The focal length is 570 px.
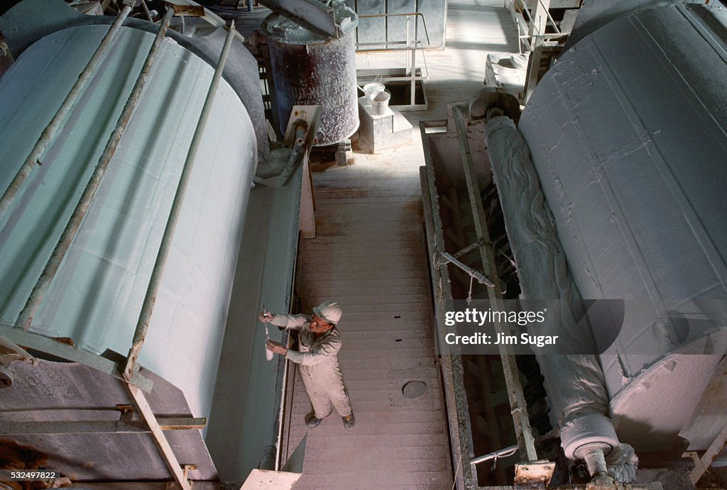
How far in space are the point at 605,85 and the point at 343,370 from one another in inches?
133

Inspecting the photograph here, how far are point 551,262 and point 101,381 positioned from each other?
327 cm

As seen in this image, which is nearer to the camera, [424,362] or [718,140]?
[718,140]

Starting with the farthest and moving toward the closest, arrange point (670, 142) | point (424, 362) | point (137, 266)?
point (424, 362), point (670, 142), point (137, 266)

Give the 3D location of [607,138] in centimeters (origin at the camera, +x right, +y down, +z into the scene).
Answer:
(192, -84, 445)

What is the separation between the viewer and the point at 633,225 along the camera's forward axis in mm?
3857

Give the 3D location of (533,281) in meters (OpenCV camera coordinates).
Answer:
(1.30, 0.28, 4.35)

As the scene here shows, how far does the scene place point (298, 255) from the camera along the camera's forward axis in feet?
19.5

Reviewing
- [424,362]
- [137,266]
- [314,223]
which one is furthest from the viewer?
[314,223]

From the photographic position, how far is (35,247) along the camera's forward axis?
3012 mm

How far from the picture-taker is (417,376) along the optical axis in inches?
201

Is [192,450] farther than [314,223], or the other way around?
[314,223]

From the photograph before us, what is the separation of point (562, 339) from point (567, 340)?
0.11 feet

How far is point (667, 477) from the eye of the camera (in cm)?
370

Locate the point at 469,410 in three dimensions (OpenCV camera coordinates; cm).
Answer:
(89, 139, 478)

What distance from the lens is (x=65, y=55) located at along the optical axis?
170 inches

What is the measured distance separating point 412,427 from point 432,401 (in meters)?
0.31

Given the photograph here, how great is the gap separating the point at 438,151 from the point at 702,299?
11.8 ft

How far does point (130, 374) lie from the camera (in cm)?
273

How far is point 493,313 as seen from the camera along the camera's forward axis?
405cm

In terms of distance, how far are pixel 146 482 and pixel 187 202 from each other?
1.87 meters

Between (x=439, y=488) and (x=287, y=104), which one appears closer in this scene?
(x=439, y=488)

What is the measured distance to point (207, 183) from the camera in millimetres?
4293
